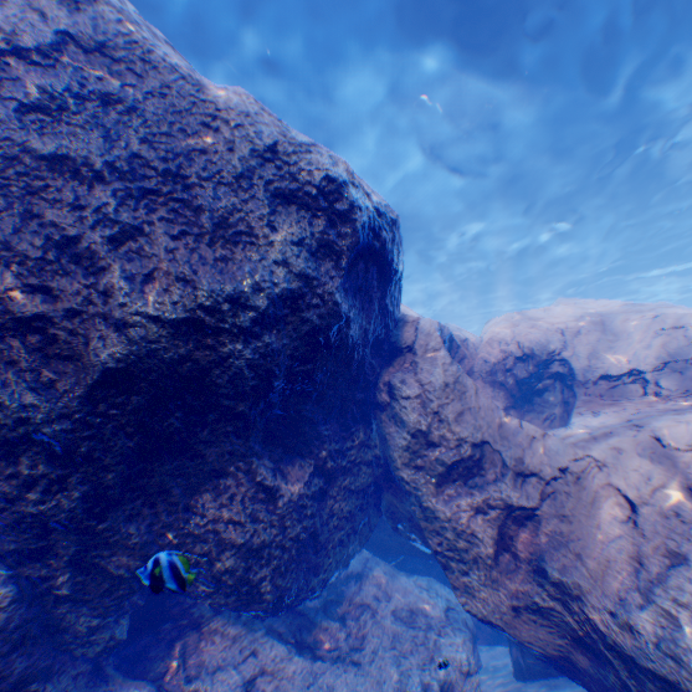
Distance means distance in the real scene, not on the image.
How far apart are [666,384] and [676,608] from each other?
3338 mm

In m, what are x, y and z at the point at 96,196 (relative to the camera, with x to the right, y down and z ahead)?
(-2.03, -1.21, 3.26)

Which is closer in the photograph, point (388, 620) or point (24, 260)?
point (24, 260)

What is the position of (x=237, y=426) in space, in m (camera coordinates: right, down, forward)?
(-1.10, 0.83, 3.99)

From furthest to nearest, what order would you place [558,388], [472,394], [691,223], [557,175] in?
[691,223] → [557,175] → [558,388] → [472,394]

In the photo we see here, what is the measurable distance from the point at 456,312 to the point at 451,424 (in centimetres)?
2341

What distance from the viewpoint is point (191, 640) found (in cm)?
462

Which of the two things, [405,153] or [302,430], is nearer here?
[302,430]

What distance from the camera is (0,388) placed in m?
2.78

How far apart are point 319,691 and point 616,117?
14801mm

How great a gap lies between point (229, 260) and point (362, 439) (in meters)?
3.09

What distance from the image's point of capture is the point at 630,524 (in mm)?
3903

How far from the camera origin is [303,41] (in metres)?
9.17

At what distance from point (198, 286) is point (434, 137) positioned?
11.0 metres

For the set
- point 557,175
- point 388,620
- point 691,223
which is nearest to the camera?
point 388,620

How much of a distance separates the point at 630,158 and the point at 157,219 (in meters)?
15.2

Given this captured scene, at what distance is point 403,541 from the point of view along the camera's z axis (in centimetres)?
709

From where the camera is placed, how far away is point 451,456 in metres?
4.88

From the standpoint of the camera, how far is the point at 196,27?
882 cm

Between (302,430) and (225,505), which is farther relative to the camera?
(302,430)

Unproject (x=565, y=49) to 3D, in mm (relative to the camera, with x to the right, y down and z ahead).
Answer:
(5059, -6811, 9503)

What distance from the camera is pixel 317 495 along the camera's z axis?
16.0ft

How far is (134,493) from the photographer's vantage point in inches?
138
